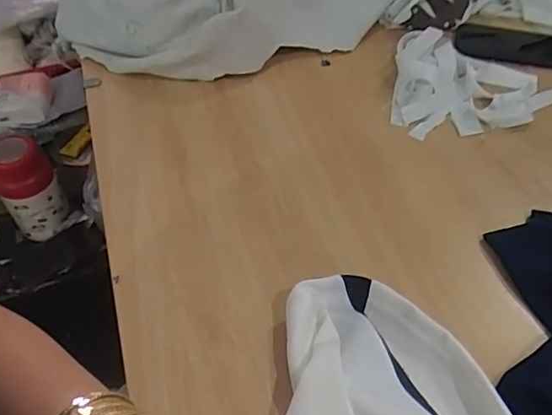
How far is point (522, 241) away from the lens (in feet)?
1.61

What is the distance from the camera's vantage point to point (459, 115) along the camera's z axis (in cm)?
63.6

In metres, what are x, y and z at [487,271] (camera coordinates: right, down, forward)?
(0.202, 0.061, 0.484)

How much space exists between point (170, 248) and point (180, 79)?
11.96 inches

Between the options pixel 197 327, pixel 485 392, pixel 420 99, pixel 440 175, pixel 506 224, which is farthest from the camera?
pixel 420 99

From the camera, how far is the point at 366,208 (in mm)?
554

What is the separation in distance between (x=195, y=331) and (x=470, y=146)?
14.90 inches

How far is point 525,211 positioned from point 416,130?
0.533 ft

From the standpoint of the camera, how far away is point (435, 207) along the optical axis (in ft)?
1.78

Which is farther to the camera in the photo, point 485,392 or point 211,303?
point 211,303

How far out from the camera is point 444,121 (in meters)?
0.63

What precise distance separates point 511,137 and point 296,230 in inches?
11.47

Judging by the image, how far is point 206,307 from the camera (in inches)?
18.63

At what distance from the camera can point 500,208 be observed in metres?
0.53

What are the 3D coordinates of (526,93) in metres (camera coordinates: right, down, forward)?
(0.318, -0.144, 0.652)

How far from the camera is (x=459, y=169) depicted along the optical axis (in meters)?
0.57

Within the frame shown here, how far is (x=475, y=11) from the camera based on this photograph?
0.80 meters

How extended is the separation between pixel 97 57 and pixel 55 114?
0.29 m

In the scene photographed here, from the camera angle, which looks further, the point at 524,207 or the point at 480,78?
the point at 480,78

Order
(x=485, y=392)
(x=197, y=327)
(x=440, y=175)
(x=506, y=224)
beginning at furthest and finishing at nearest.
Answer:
(x=440, y=175) → (x=506, y=224) → (x=197, y=327) → (x=485, y=392)

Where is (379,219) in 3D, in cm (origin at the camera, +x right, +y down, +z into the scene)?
(11.0, 1.3, 54.5)

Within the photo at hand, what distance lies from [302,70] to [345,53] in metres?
0.08
